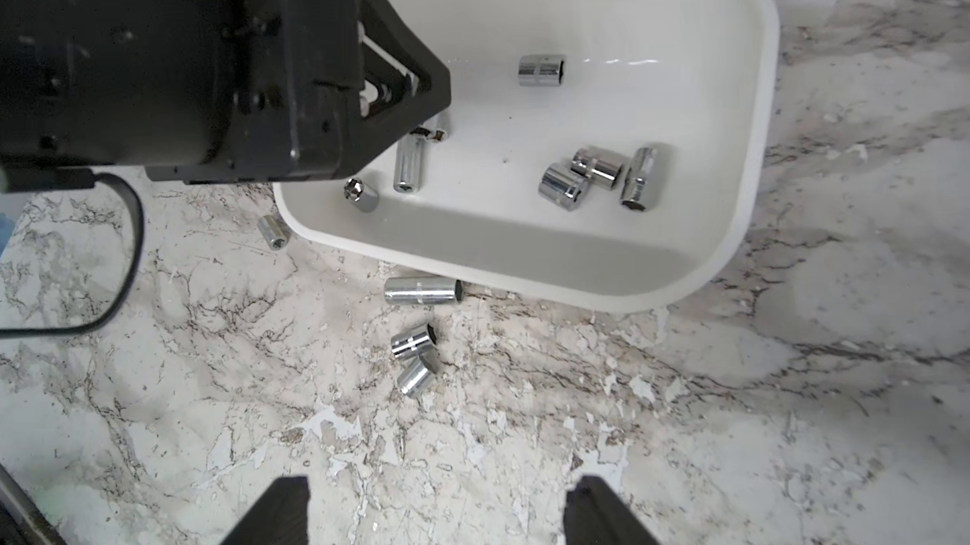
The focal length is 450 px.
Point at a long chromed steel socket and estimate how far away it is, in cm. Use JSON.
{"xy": [410, 288], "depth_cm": 27.5}
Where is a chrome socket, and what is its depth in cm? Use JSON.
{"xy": [562, 188], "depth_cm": 25.3}
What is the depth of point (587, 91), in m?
0.273
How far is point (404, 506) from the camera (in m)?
0.257
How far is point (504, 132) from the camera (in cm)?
29.1
